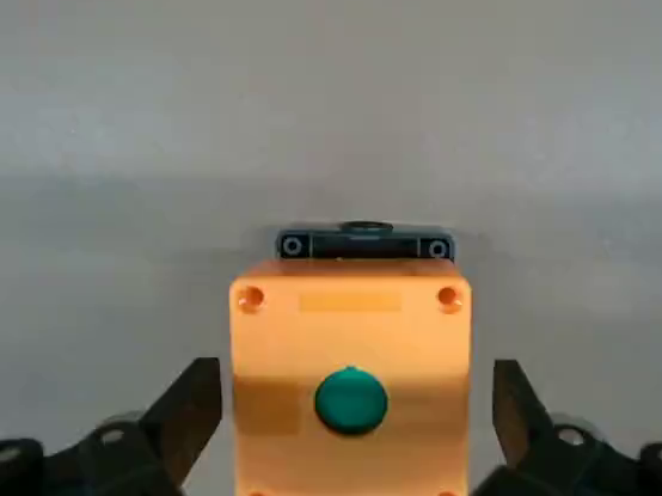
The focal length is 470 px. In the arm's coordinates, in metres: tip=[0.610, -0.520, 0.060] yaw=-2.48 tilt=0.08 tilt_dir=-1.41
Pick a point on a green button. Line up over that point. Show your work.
Green button: at (351, 399)
Where the gripper would land: (359, 366)
Error right in the image ≈ -0.001 m
Error up in the image ≈ 0.000 m
Image right, in the arm's axes = (cos(yaw), sin(yaw)) = (cos(-2.48), sin(-2.48)) = (-0.789, -0.614)
Image up, in the arm's axes = (-sin(yaw), cos(yaw)) = (0.614, -0.789)
Move = error right × image right + error up × image up = -0.001 × (-0.789, -0.614) + 0.000 × (0.614, -0.789) = (0.001, 0.001) m
Goal = tip + move = (0.610, -0.520) + (0.001, 0.001) = (0.611, -0.519) m
Length of the move = √(0.001² + 0.001²) = 0.001 m
Already lined up (within 0.02 m)? 0.001 < 0.02, so yes
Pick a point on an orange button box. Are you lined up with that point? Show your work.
Orange button box: at (349, 318)
Where the gripper would land: (359, 366)
Error right in the image ≈ -0.002 m
Error up in the image ≈ 0.023 m
Image right, in the arm's axes = (cos(yaw), sin(yaw)) = (cos(-2.48), sin(-2.48)) = (-0.789, -0.614)
Image up, in the arm's axes = (-sin(yaw), cos(yaw)) = (0.614, -0.789)
Move = error right × image right + error up × image up = -0.002 × (-0.789, -0.614) + 0.023 × (0.614, -0.789) = (0.016, -0.017) m
Goal = tip + move = (0.610, -0.520) + (0.016, -0.017) = (0.626, -0.537) m
Length of the move = √(0.016² + (-0.017)²) = 0.023 m
Lined up (within 0.02 m)? 0.023 ≥ 0.02, so no
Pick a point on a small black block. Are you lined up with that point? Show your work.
Small black block: at (365, 246)
Where the gripper would land: (359, 366)
Error right in the image ≈ 0.002 m
Error up in the image ≈ 0.038 m
Image right, in the arm's axes = (cos(yaw), sin(yaw)) = (cos(-2.48), sin(-2.48)) = (-0.789, -0.614)
Image up, in the arm's axes = (-sin(yaw), cos(yaw)) = (0.614, -0.789)
Move = error right × image right + error up × image up = 0.002 × (-0.789, -0.614) + 0.038 × (0.614, -0.789) = (0.022, -0.031) m
Goal = tip + move = (0.610, -0.520) + (0.022, -0.031) = (0.632, -0.551) m
Length of the move = √(0.022² + (-0.031)²) = 0.038 m
Lined up (within 0.02 m)? 0.038 ≥ 0.02, so no
